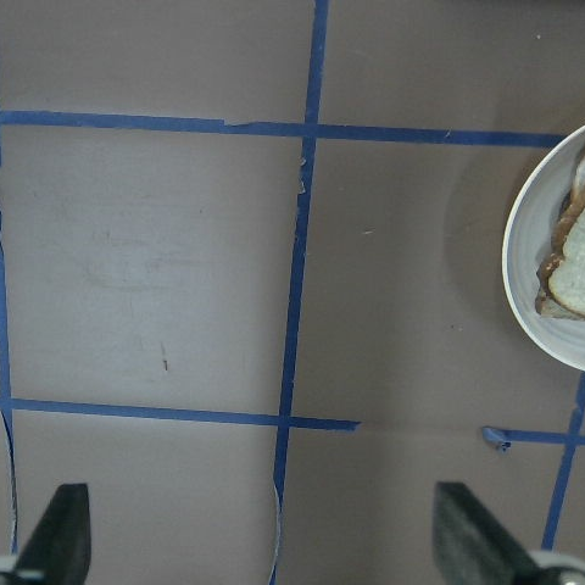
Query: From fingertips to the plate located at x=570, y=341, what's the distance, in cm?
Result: 38.4 centimeters
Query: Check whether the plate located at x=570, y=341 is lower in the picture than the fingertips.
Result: no
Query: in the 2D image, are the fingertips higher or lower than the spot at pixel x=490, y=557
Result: higher
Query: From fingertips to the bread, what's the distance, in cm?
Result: 36.2 centimeters
